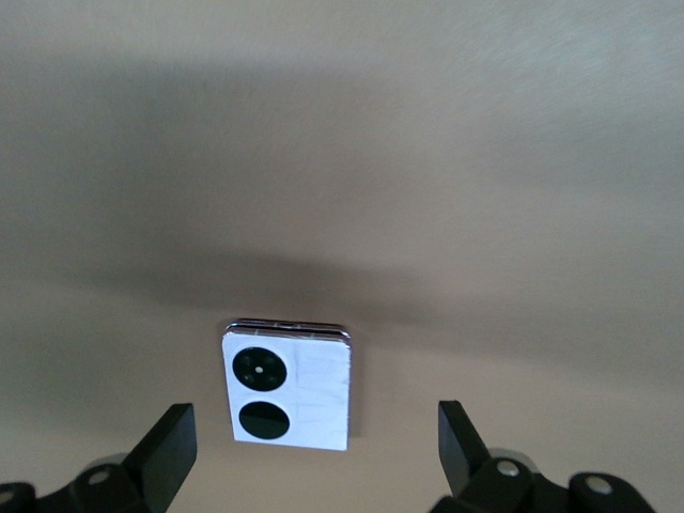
[request] Does the phone fit in 30 mm of space side to side?
[reply] No.
